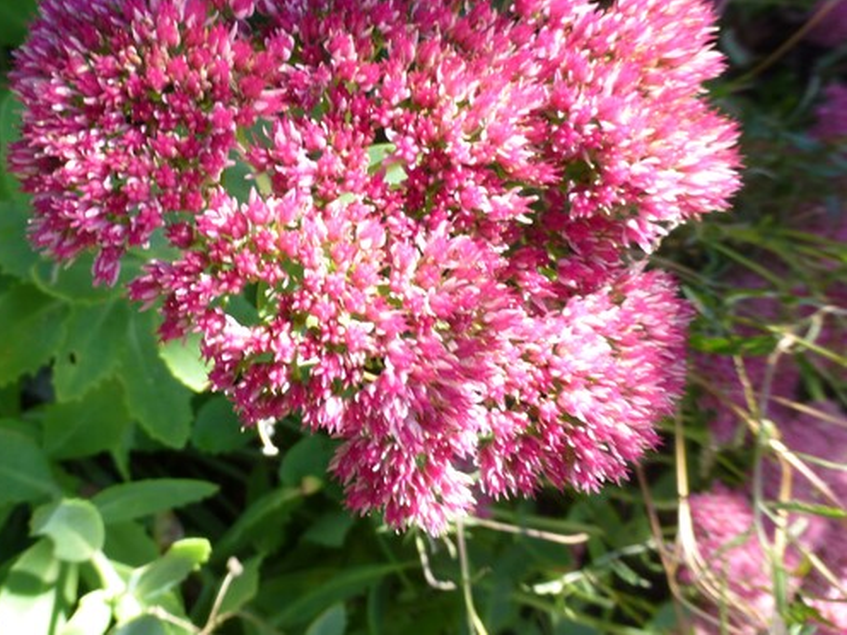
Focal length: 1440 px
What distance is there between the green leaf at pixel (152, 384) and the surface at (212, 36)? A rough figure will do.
Measured in 3D, the distance from the green leaf at pixel (152, 384) to the surface at (212, 36) is 10 cm.
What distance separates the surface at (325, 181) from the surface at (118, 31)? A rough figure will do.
Measured point to point, the surface at (325, 181) and the surface at (118, 31) are 6 cm apart.
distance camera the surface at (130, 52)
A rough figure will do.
The camera is separated from the surface at (130, 52) by 33 cm.
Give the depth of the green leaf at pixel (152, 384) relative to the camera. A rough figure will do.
The camera is separated from the green leaf at pixel (152, 384) by 37 cm.
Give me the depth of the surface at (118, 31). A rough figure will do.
From where the picture was taken, the surface at (118, 31) is about 33 cm away.
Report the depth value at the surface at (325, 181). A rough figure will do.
From where the picture was taken, the surface at (325, 181) is about 32 cm away.
